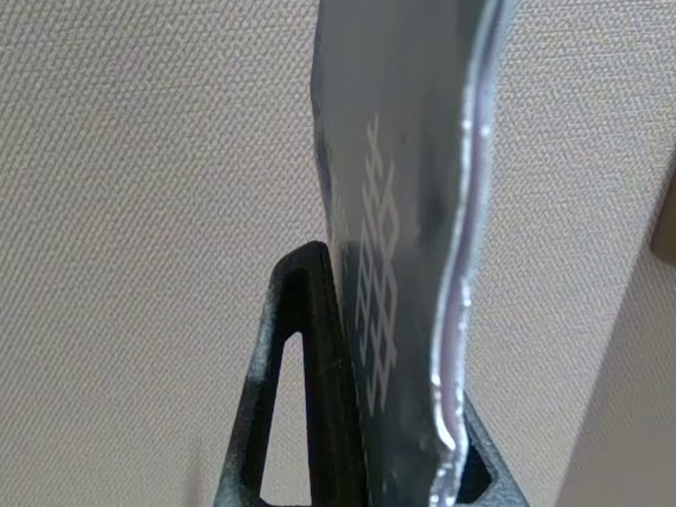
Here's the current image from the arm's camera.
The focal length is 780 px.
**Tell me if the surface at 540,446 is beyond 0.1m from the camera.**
Yes.

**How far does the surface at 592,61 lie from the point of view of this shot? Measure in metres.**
Around 0.186m.

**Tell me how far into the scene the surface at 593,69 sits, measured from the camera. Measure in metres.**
Approximately 0.188m.

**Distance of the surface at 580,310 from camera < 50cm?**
Yes.

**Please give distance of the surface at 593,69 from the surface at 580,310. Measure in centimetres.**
Best guess: 7.5cm.

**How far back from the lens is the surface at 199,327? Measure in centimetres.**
About 19.5cm from the camera.

